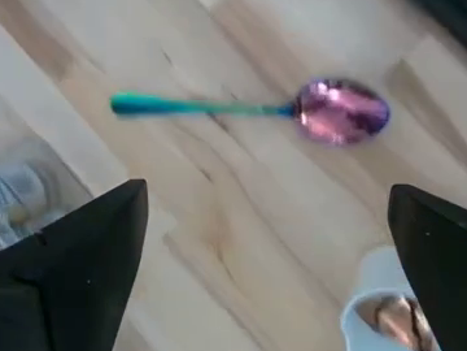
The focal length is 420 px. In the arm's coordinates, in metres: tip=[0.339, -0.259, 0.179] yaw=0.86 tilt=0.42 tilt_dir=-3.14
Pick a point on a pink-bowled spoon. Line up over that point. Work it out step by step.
Pink-bowled spoon: pixel (343, 109)
Spot straight below the gripper: (324, 144)
Error right in the picture ≈ 0.012 m
Error up in the picture ≈ 0.024 m
Picture right, in the arm's axes = (cos(yaw), sin(yaw)) = (cos(0.86), sin(0.86)) = (0.652, 0.758)
Picture up, in the arm's axes = (-sin(yaw), cos(yaw)) = (-0.758, 0.652)
Move = error right × picture right + error up × picture up = 0.012 × (0.652, 0.758) + 0.024 × (-0.758, 0.652) = (-0.010, 0.025) m
Target = tip + move = (0.339, -0.259) + (-0.010, 0.025) = (0.329, -0.234) m
Distance to move = √((-0.010)² + 0.025²) = 0.027 m
Already lined up (within 0.02 m)? 0.027 ≥ 0.02, so no
